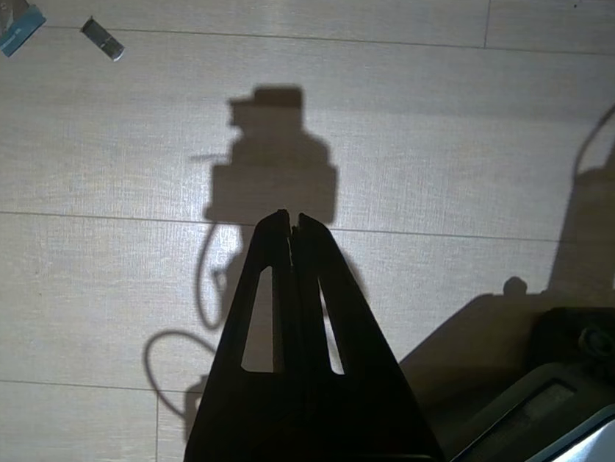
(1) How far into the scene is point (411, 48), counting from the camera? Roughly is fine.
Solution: 20in
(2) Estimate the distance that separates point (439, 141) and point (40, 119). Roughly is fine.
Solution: 17in
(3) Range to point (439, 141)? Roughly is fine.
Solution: 21in
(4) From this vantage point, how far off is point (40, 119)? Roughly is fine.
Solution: 19in
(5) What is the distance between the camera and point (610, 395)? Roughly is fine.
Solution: 13in
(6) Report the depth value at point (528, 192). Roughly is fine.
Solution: 22in
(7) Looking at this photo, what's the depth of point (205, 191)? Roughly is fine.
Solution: 20in
